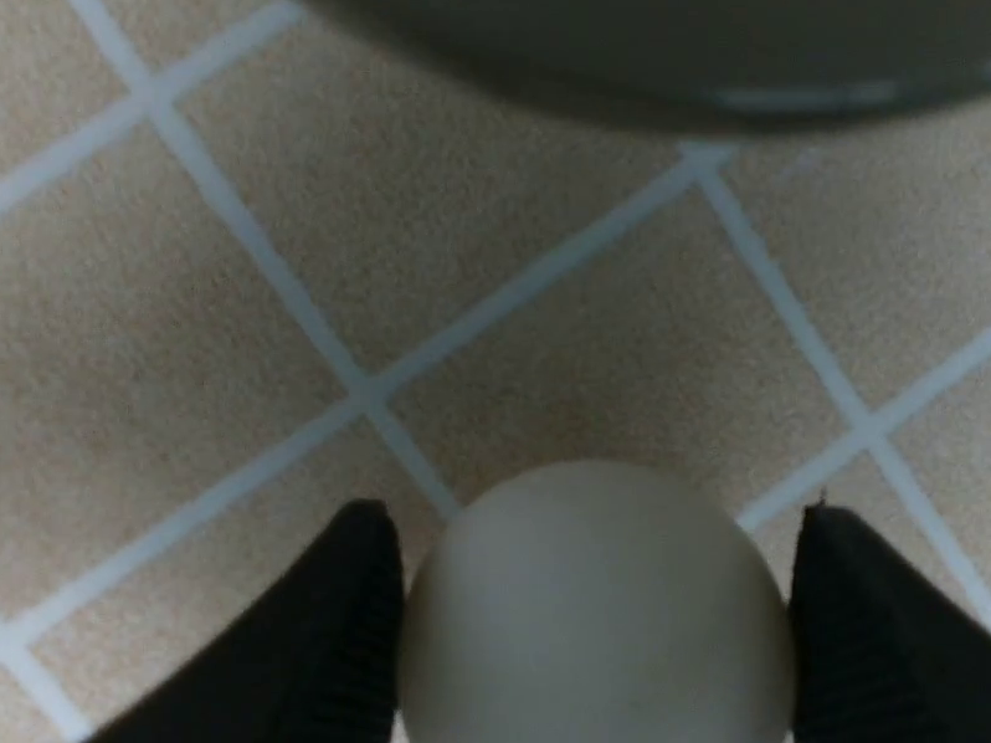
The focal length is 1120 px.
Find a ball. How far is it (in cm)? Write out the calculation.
Pixel: (599, 620)
Endpoints: (407, 601), (781, 601)
Size in pixels = 781 - 407 = 374 px
True size ≈ 3.6 cm
Depth = focal length · true size / size in pixels = 1120 · 3.6 / 374 = 10.8 cm
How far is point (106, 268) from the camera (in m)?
0.121
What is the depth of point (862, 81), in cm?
13.5
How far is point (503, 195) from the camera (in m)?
0.128
